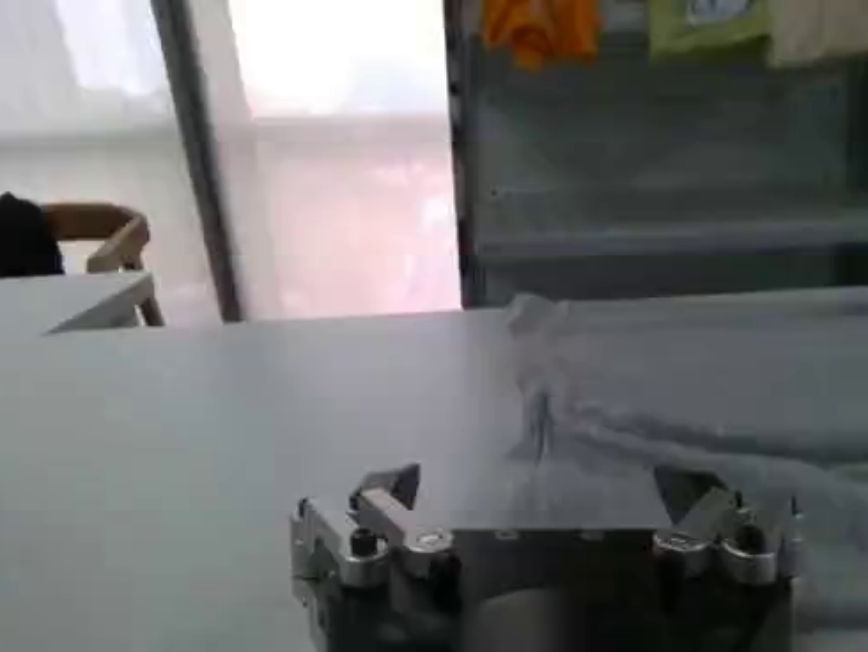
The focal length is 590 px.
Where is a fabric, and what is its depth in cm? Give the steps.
Position in the image: (550, 27)
Edges: (484, 35), (597, 35)
Size in pixels = 597 - 484 = 113 px
True size ≈ 17.7 cm
Distance = focal length · true size / size in pixels = 590 · 17.7 / 113 = 92.4 cm
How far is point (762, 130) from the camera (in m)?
1.353
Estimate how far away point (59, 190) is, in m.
1.580
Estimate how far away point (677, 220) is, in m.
1.110
